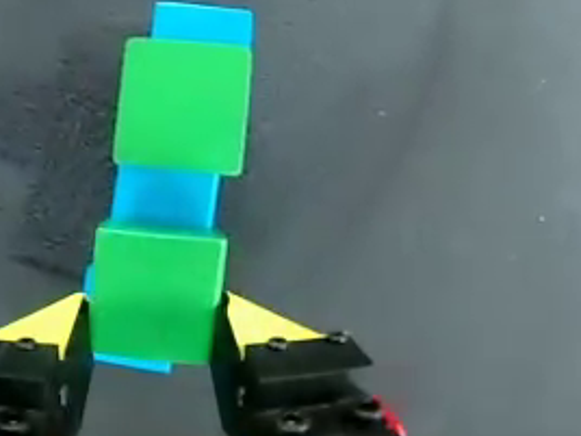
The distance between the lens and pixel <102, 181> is 15.4 cm.
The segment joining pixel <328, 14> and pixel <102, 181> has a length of 10.7 cm.
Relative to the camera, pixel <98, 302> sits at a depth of 10.2 cm.
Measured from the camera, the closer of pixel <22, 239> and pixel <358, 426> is pixel <358, 426>.
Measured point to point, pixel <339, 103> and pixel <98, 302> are 11.3 cm apart.
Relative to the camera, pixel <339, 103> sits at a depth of 16.9 cm.
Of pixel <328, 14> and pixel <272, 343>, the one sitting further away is pixel <328, 14>.
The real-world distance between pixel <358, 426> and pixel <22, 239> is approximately 13.7 cm.
